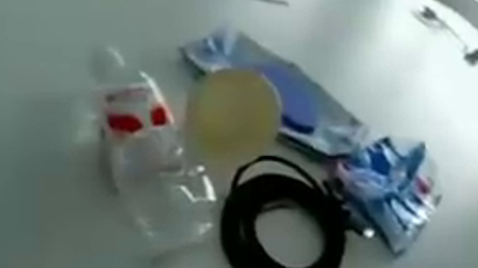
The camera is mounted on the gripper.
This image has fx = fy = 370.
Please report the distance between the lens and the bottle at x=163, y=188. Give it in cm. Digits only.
27.1
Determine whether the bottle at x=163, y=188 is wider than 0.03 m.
Yep
